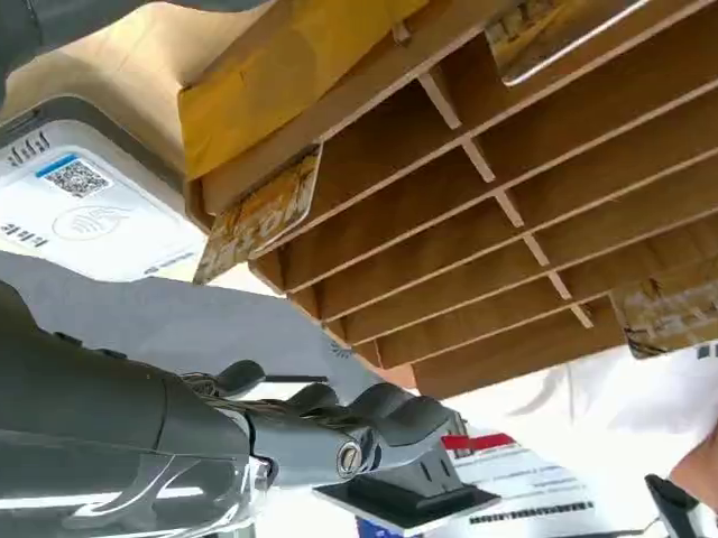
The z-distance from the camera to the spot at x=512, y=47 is 12.0 cm.
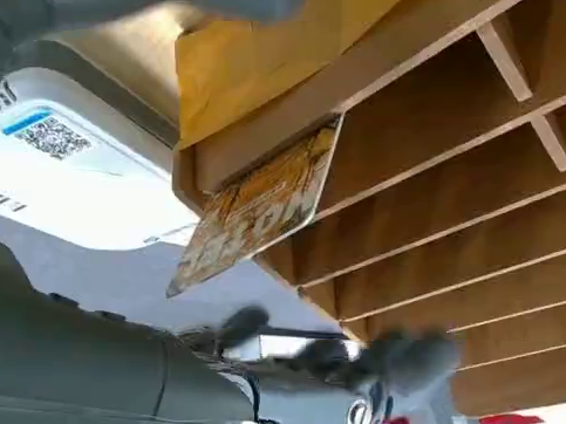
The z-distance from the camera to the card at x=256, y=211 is 12.9 cm.
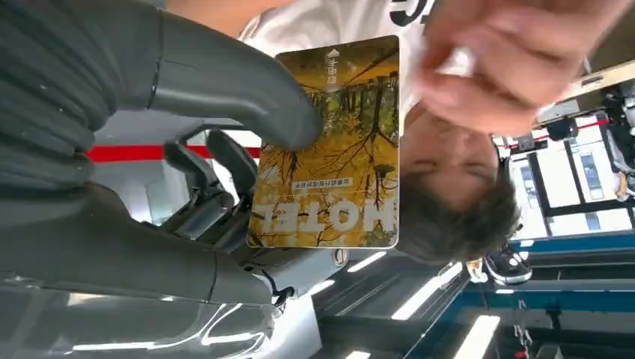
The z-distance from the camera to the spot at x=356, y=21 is 49.0 cm.
